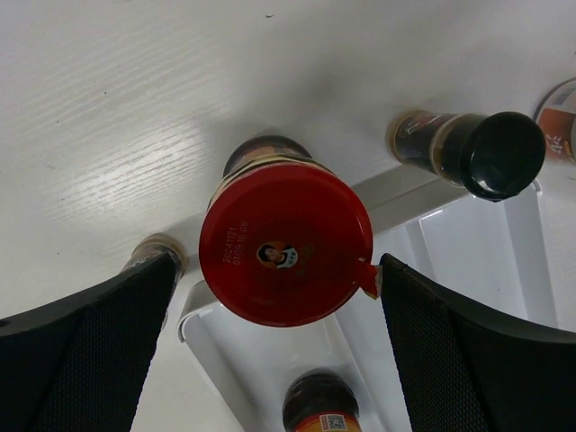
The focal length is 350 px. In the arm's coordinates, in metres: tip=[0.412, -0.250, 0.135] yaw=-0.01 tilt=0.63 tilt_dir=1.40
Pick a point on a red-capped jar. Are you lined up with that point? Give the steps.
Red-capped jar: at (286, 234)
Going straight down, the gripper lands at: (273, 258)
Error right in the image: about 0.004 m
Error up in the image: about 0.016 m
Image right, in the arm's axes = (cos(yaw), sin(yaw)) = (cos(-0.01), sin(-0.01)) = (1.000, -0.010)
Image up, in the arm's axes = (-sin(yaw), cos(yaw)) = (0.010, 1.000)
Move = error right * image right + error up * image up = 0.004 * (1.000, -0.010) + 0.016 * (0.010, 1.000) = (0.004, 0.016) m
Goal = tip + move = (0.412, -0.250) + (0.004, 0.016) = (0.416, -0.234) m
Distance to move = sqrt(0.004^2 + 0.016^2) = 0.016 m
Lined up (within 0.02 m)? 0.016 < 0.02, so yes
